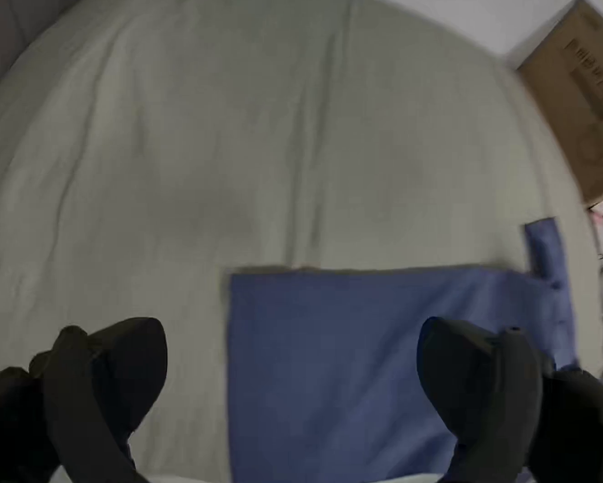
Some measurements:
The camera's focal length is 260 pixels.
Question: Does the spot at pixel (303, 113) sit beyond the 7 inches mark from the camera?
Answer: Yes

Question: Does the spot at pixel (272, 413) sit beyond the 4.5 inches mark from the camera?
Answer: Yes

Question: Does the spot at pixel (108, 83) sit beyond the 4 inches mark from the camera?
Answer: Yes

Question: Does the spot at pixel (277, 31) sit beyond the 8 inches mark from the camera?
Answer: Yes

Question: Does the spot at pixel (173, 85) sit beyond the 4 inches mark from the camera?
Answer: Yes

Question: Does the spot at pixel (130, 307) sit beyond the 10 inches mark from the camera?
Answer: No

